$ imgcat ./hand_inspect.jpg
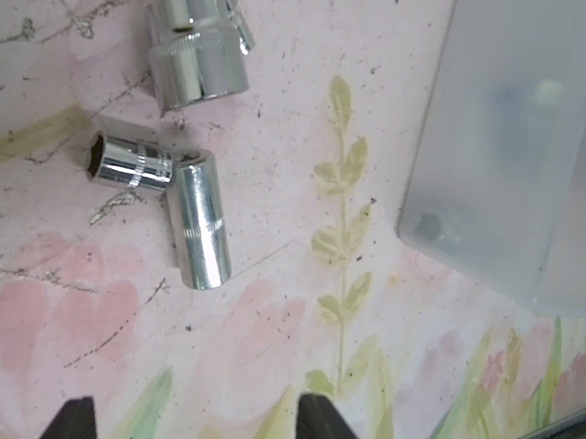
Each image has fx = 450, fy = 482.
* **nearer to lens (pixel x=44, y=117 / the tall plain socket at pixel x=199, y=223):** pixel x=44, y=117
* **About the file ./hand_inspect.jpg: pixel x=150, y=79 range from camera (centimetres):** 15.3
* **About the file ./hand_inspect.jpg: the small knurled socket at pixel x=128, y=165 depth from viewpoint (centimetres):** 13.9
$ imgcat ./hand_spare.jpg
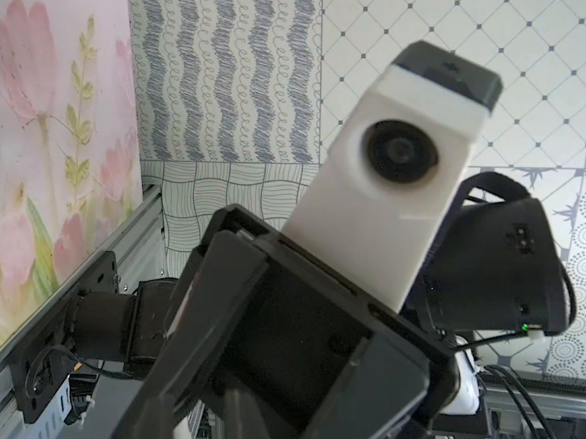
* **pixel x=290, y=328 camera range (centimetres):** 17.4
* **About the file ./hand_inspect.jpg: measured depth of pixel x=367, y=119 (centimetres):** 23.1
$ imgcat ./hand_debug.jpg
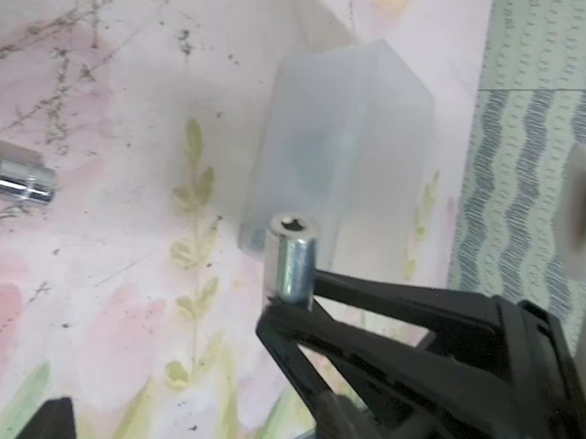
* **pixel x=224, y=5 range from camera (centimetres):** 25.7
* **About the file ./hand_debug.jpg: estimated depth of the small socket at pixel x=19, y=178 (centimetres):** 16.0
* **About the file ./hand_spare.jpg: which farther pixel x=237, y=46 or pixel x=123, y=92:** pixel x=237, y=46
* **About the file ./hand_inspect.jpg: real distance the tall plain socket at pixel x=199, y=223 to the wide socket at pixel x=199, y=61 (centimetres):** 5.4
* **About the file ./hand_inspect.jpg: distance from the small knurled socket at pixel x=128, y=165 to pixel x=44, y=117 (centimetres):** 3.1
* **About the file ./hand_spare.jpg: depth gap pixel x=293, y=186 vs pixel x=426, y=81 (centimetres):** 59.0
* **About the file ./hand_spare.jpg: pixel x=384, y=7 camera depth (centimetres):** 63.0
